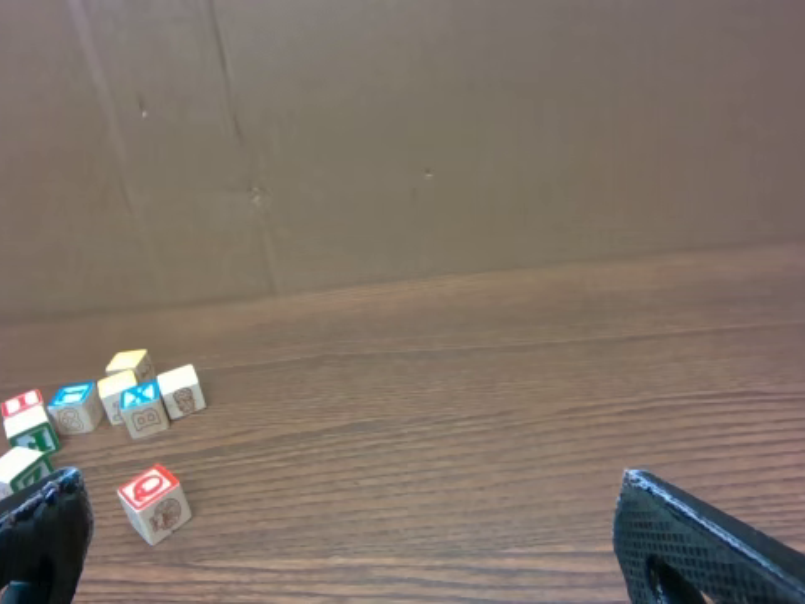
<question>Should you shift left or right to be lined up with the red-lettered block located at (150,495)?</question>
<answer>left</answer>
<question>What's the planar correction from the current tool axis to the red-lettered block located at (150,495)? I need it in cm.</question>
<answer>left: 12.3 / down: 17.7</answer>
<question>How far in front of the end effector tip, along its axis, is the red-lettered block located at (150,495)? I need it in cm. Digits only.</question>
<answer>18.0</answer>
